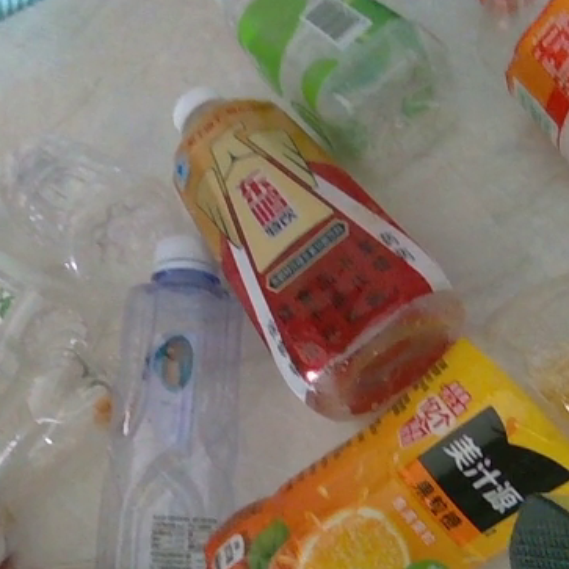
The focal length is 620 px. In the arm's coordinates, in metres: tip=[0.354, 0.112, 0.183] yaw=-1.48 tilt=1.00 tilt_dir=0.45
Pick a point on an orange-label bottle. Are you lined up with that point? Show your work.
Orange-label bottle: pixel (378, 547)
Going straight down, the gripper lands at: (397, 560)
Error right in the image: about -0.005 m
Error up in the image: about 0.004 m
Image right, in the arm's axes = (cos(yaw), sin(yaw)) = (cos(-1.48), sin(-1.48)) = (0.091, -0.996)
Image up, in the arm's axes = (-sin(yaw), cos(yaw)) = (0.996, 0.091)
Move = error right * image right + error up * image up = -0.005 * (0.091, -0.996) + 0.004 * (0.996, 0.091) = (0.004, 0.005) m
New position = tip + move = (0.354, 0.112) + (0.004, 0.005) = (0.358, 0.117) m
Length of the move = sqrt(0.004^2 + 0.005^2) = 0.006 m
Lined up (within 0.02 m)? 0.006 < 0.02, so yes
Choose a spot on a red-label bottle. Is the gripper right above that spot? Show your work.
Red-label bottle: pixel (323, 273)
Going straight down, the gripper lands at: (397, 560)
Error right in the image: about -0.009 m
Error up in the image: about 0.095 m
Image right, in the arm's axes = (cos(yaw), sin(yaw)) = (cos(-1.48), sin(-1.48)) = (0.091, -0.996)
Image up, in the arm's axes = (-sin(yaw), cos(yaw)) = (0.996, 0.091)
Move = error right * image right + error up * image up = -0.009 * (0.091, -0.996) + 0.095 * (0.996, 0.091) = (0.094, 0.018) m
New position = tip + move = (0.354, 0.112) + (0.094, 0.018) = (0.448, 0.130) m
Length of the move = sqrt(0.094^2 + 0.018^2) = 0.096 m
Lined up (within 0.02 m)? 0.096 >= 0.02, so no
